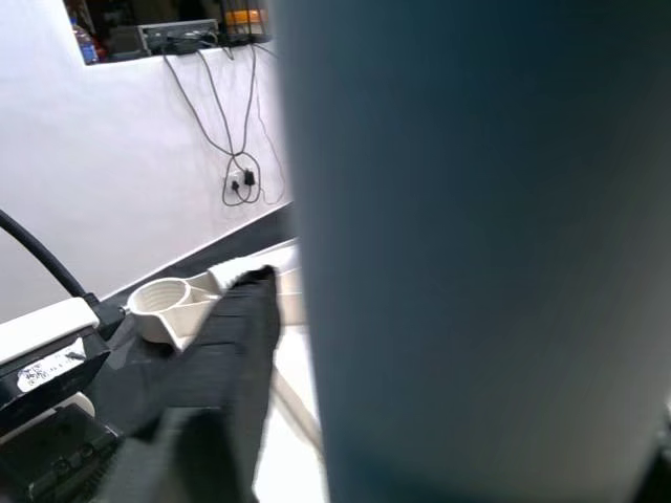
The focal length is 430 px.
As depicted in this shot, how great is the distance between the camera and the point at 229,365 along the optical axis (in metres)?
0.068

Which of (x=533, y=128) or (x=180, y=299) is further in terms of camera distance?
(x=180, y=299)

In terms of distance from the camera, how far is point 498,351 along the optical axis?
0.052 metres

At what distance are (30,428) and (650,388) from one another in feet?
0.673

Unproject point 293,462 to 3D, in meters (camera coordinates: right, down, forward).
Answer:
(-0.025, 0.130, 0.257)

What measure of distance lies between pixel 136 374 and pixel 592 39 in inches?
15.95

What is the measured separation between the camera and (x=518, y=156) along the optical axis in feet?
0.139

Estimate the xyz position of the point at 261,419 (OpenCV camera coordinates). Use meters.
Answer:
(-0.013, 0.031, 0.076)

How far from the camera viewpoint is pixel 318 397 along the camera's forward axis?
6.6 centimetres

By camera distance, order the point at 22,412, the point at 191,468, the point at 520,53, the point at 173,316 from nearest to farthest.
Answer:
the point at 520,53 < the point at 191,468 < the point at 22,412 < the point at 173,316

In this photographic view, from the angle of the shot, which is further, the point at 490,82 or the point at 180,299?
the point at 180,299

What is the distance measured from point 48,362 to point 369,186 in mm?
159

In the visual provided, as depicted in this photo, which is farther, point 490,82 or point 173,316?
point 173,316

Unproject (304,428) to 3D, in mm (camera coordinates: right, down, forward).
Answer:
(-20, 116, 275)

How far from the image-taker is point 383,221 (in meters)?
0.048

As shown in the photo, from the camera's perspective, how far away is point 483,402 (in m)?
0.056

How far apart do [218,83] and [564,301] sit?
54.26 inches

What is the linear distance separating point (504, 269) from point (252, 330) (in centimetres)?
4.7

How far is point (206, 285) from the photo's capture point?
1.419 feet

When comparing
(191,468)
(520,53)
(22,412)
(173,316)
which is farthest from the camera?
(173,316)

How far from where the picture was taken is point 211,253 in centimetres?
54.2

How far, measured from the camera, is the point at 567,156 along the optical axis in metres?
0.042
